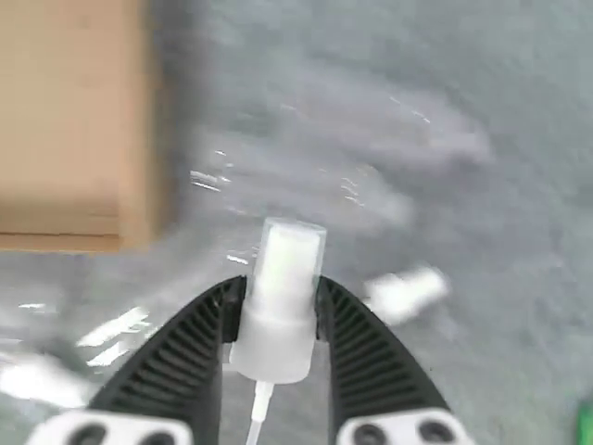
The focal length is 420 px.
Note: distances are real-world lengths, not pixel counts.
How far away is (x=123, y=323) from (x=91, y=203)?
2.70 inches

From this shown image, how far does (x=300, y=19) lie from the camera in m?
0.239

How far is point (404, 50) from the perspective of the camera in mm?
244

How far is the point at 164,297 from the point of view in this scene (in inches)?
9.31

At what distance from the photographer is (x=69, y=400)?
0.235 metres

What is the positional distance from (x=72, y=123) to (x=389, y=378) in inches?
8.46

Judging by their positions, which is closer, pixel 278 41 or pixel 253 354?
pixel 253 354

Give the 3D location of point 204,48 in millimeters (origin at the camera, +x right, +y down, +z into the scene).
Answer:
(-56, -97, 233)

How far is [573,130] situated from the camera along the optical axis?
25.7cm

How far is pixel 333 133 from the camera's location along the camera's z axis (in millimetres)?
242

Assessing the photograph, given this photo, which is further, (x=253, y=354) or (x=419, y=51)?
(x=419, y=51)

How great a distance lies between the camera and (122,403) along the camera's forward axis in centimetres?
8.0

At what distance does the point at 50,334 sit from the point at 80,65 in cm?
14.7

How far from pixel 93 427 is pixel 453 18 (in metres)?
0.263

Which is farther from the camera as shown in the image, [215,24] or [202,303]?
[215,24]

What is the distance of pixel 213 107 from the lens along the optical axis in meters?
0.236

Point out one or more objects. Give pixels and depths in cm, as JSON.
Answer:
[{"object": "cardboard box", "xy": [65, 120], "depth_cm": 22.5}]

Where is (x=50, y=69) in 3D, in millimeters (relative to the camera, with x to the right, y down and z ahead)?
(-135, -82, 222)
